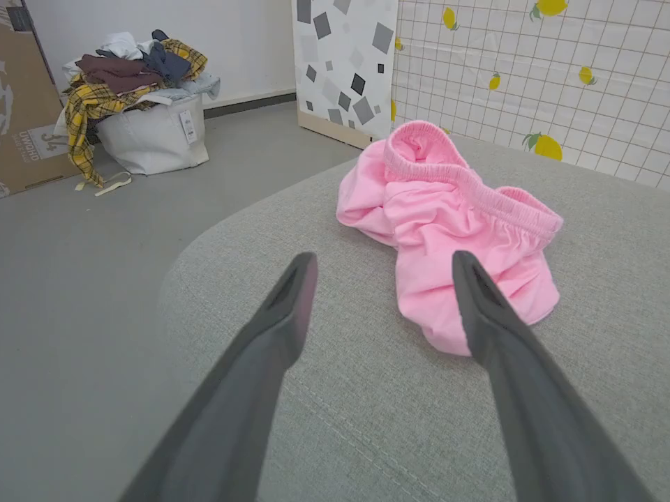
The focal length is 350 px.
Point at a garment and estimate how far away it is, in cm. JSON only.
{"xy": [417, 201], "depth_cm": 26.0}
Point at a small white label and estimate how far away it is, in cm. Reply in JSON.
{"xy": [185, 113], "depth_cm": 107.1}
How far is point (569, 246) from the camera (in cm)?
30.7
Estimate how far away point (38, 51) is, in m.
0.887
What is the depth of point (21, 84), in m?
0.890
